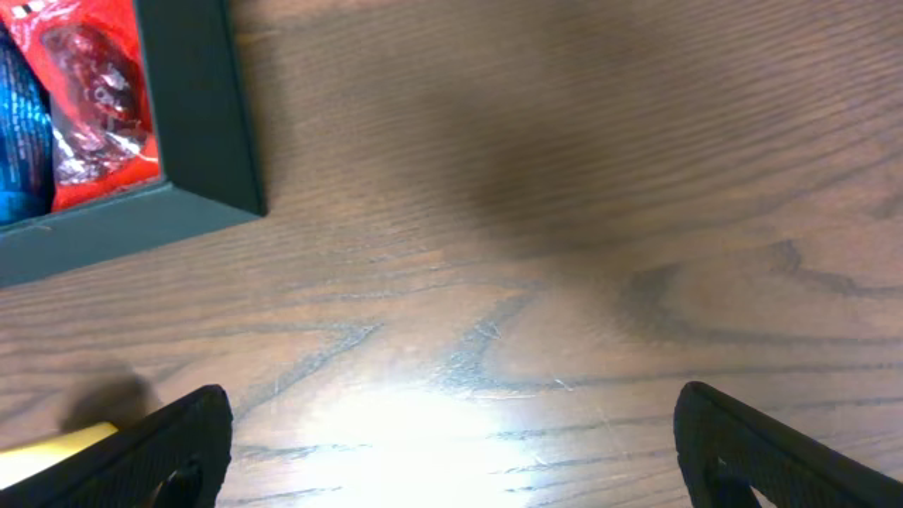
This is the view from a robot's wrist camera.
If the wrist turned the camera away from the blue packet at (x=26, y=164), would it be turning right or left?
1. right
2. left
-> 1
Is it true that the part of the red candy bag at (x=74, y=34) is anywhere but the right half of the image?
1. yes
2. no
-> 1
